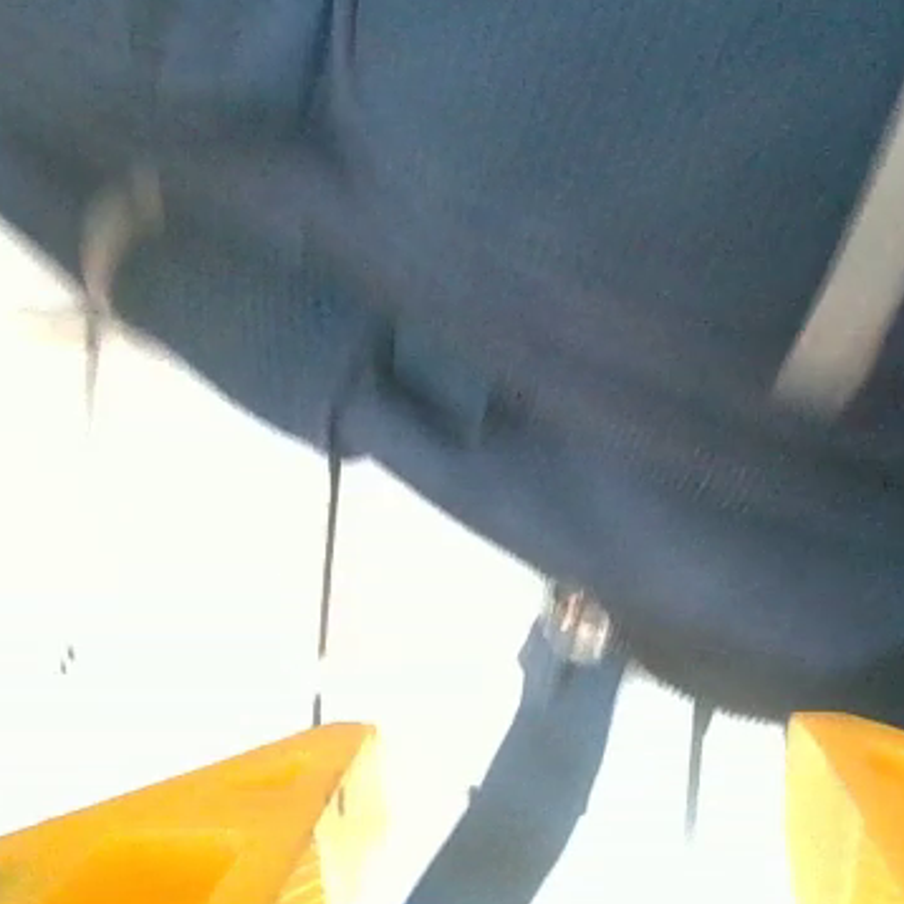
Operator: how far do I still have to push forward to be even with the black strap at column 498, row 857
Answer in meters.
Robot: Looks like 0.080 meters.
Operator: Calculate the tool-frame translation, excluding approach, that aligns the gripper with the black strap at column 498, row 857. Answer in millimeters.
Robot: The gripper should go 16 millimeters to the left and 112 millimeters down.
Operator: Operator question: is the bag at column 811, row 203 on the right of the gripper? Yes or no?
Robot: yes
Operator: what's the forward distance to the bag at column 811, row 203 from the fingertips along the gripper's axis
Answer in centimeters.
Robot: 5.8 centimeters from the fingertips.
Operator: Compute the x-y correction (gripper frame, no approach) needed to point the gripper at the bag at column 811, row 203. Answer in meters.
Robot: To center the bag at column 811, row 203 on the tool axis, the gripper moves 0.030 meters to the right and 0.038 meters up.
